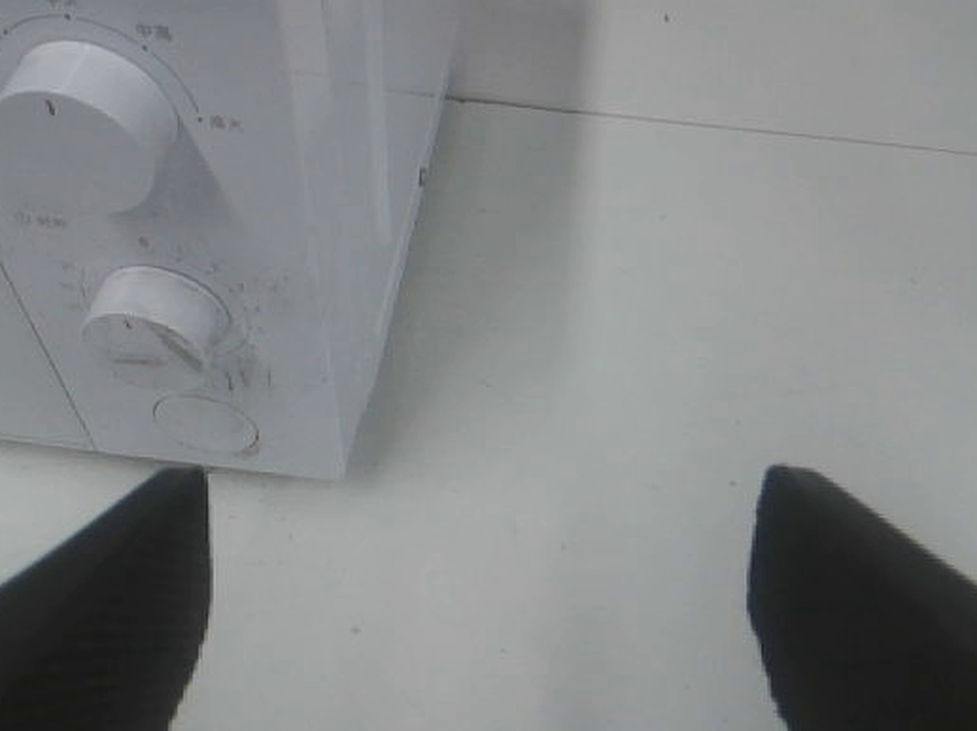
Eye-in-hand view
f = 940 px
The gripper tips — how far from the microwave seen at x=165, y=85 (mm)? Digits only. -> 145
